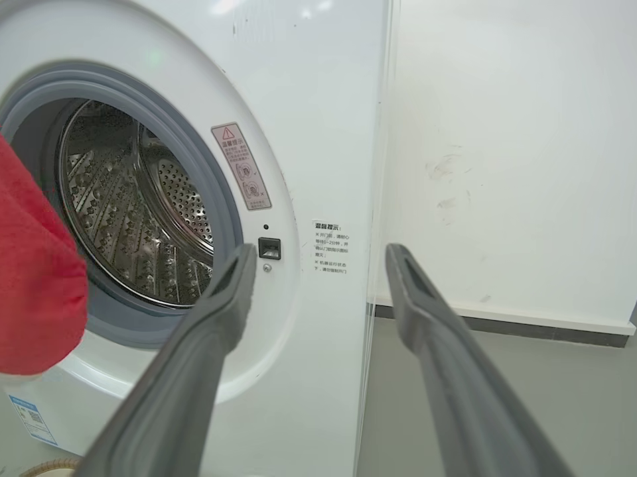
- The spot at pixel column 334, row 115 — depth (mm)?
- 248 millimeters
- The spot at pixel column 436, row 18 — depth (mm)?
- 713 millimeters
- The spot at pixel column 338, row 430 — depth (mm)?
- 378 millimeters
